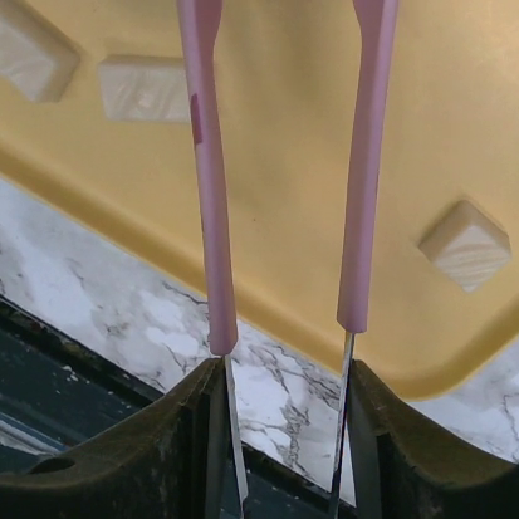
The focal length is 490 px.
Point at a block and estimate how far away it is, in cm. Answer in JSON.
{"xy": [468, 245], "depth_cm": 18.7}
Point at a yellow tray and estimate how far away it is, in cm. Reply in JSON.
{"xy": [498, 81], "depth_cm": 16.9}
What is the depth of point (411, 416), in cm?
9.5
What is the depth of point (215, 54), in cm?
17.1
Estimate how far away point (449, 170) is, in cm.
18.7
